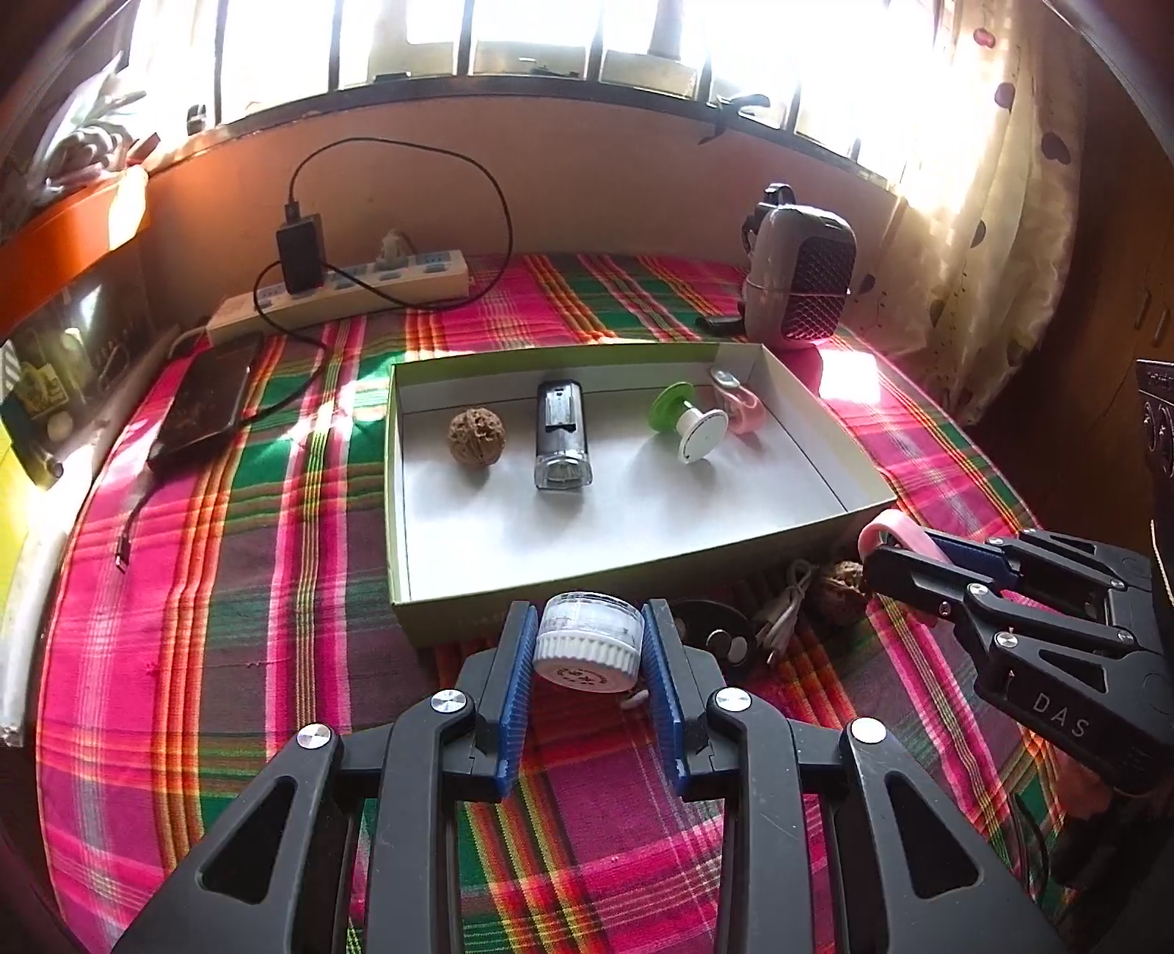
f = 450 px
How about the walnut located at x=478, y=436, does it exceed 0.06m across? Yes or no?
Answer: no
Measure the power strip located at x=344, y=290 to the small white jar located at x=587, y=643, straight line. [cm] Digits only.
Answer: 37.0
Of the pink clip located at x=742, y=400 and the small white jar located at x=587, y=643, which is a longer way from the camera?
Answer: pink clip
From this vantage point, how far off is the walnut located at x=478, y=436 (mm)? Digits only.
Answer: 209
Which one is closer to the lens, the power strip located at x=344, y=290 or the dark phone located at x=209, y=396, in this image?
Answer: dark phone
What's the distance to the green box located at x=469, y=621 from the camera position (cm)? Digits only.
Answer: 15.0
